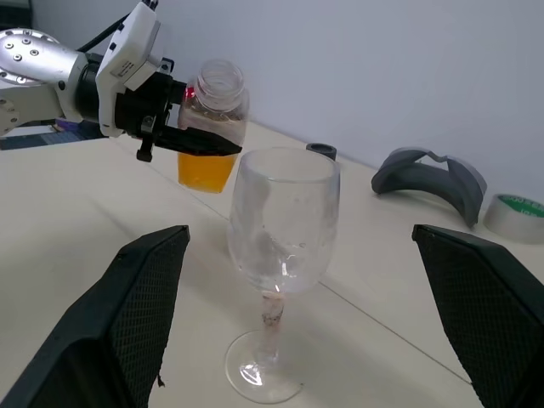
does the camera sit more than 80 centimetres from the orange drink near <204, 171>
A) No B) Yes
A) No
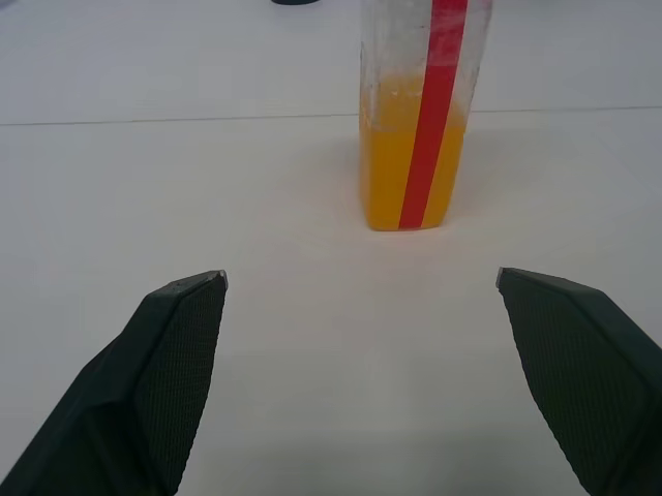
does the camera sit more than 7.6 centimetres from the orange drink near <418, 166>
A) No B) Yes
B) Yes
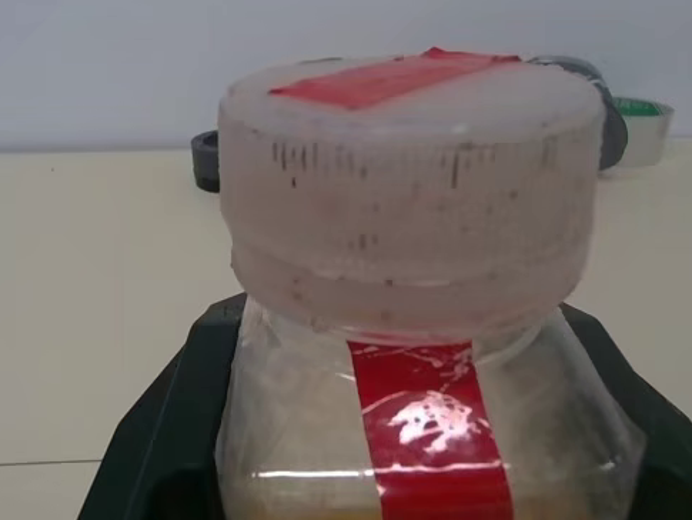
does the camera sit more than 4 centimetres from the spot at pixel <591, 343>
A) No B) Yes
B) Yes
